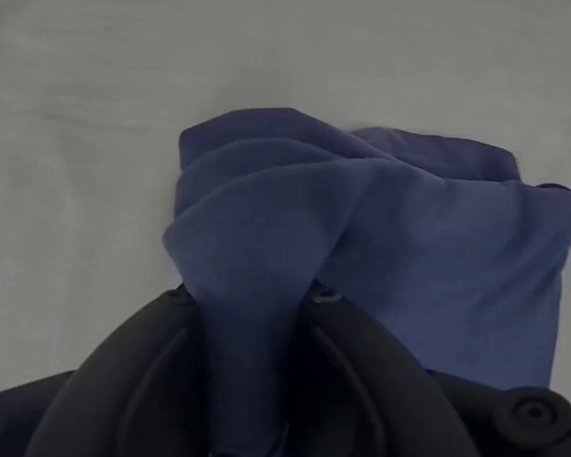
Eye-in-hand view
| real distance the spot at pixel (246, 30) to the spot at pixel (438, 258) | 8.3 inches |
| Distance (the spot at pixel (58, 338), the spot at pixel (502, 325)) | 10.0 inches |
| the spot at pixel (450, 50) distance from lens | 9.7 inches |
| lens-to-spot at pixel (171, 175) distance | 8.4 inches |
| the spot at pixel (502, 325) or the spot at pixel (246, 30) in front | the spot at pixel (502, 325) |
